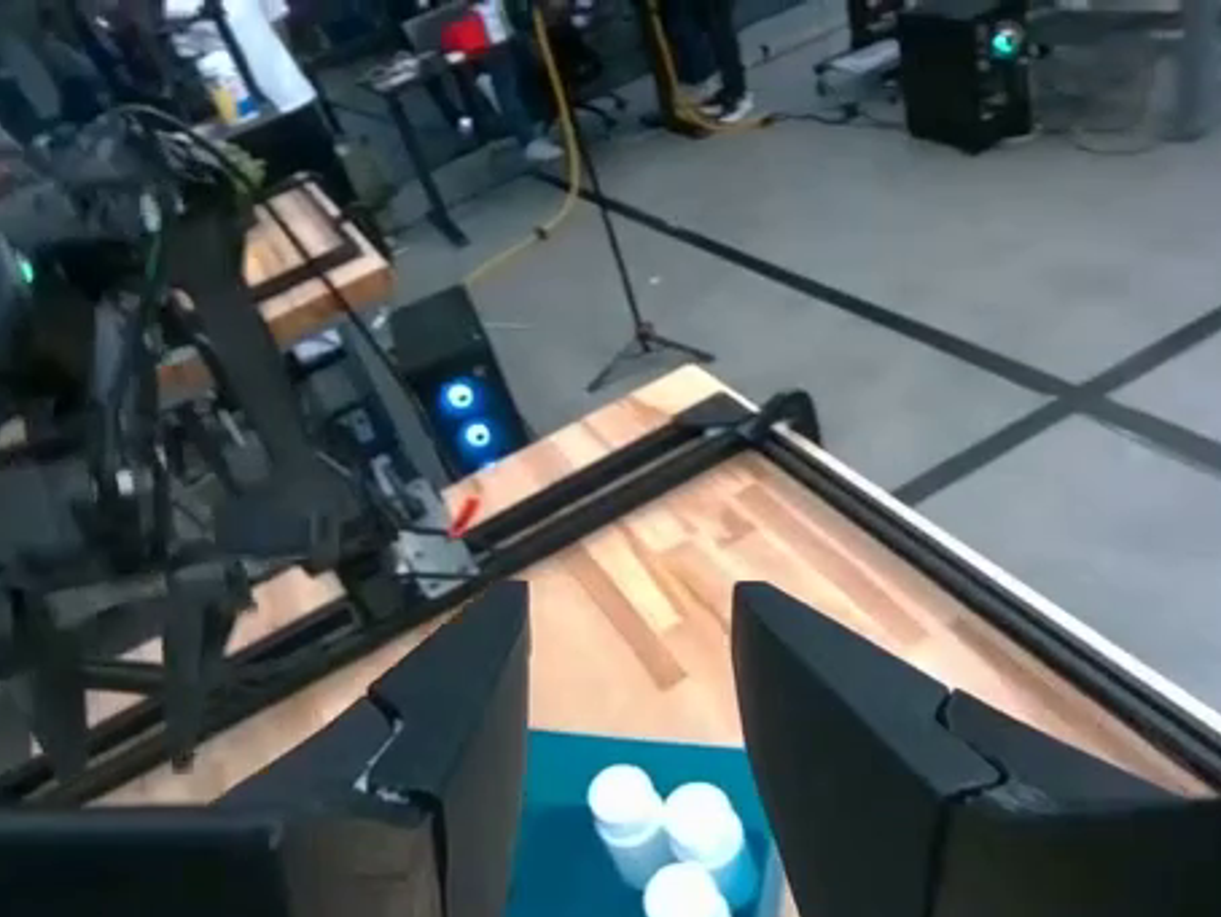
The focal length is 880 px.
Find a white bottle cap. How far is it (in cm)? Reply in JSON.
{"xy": [619, 791], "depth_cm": 49.1}
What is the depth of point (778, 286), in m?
3.010
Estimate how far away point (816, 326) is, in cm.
271.3
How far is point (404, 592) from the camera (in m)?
0.771
